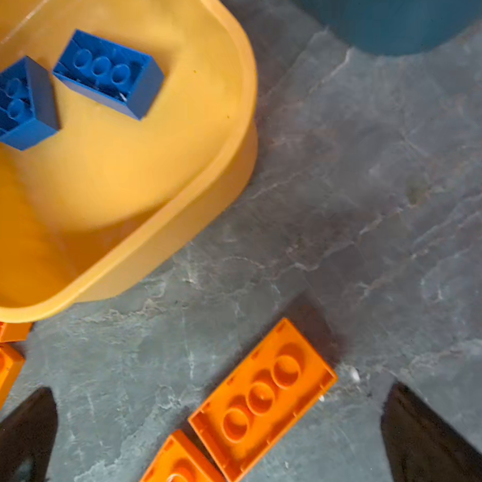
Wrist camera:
Operator: If the two objects switched spots, which would shift left in the camera's view, the blue lego seen at 107,71 or the orange brick seen at 282,377?
Robot: the orange brick
Operator: Plotting raw top-origin pixel (x, y) centers on a standard y-up chart, which point sits nearer the chart's bottom, the orange brick seen at 282,377 or the blue lego seen at 107,71?
Robot: the blue lego
Operator: If a person looks straight into the lens, is the orange brick seen at 282,377 on their left side relative to the blue lego seen at 107,71?
Robot: yes
Operator: Which side of the frame should the arm head for if it wants to touch the yellow tub seen at 58,220: left or right?
Robot: left
